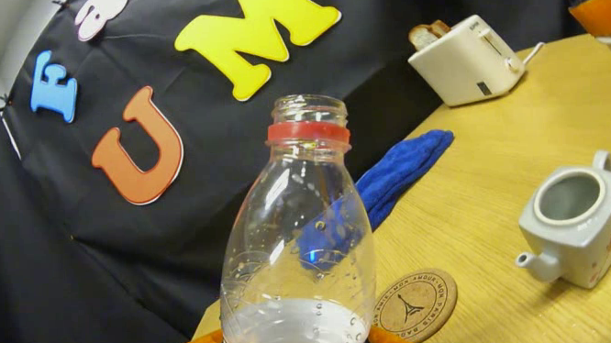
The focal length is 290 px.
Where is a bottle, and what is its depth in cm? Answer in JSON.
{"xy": [300, 251], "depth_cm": 9.1}
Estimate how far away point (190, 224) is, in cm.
68.5
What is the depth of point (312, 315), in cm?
9.1
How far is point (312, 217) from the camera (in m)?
0.092
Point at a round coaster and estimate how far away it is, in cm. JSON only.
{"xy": [402, 315], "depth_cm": 21.5}
